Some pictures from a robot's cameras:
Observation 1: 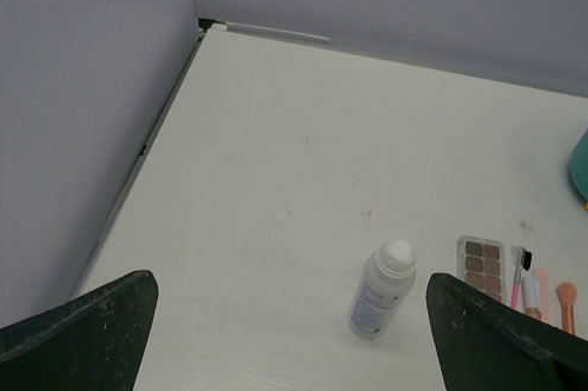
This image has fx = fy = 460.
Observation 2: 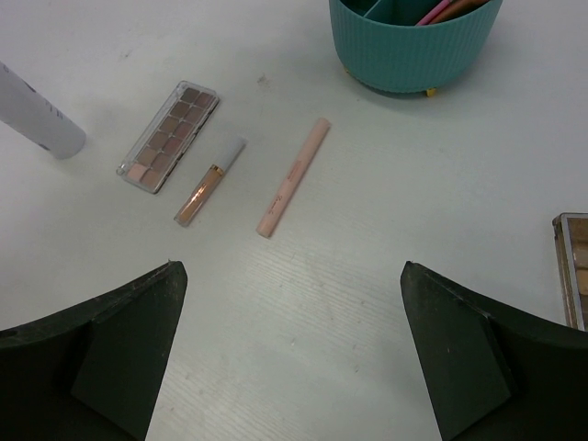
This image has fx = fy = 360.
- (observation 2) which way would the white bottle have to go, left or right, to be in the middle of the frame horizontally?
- right
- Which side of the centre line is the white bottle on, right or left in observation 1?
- right
